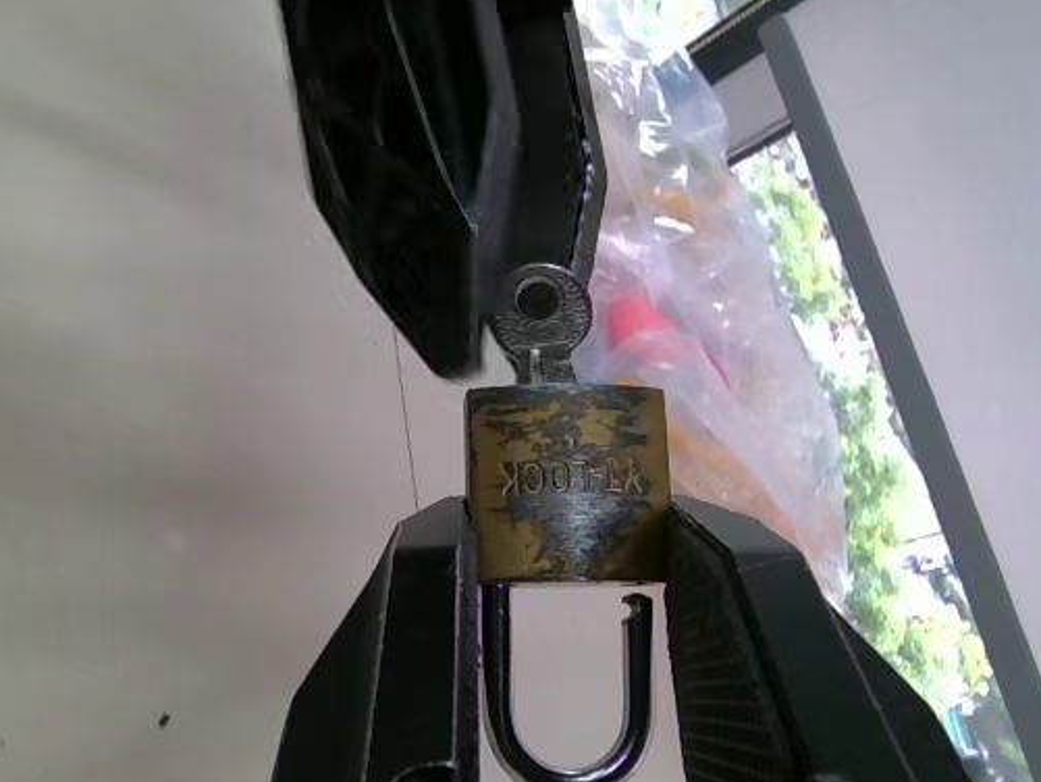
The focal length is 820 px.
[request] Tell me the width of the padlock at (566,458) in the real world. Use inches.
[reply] 1.0 in
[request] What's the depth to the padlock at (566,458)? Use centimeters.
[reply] 9.9 cm
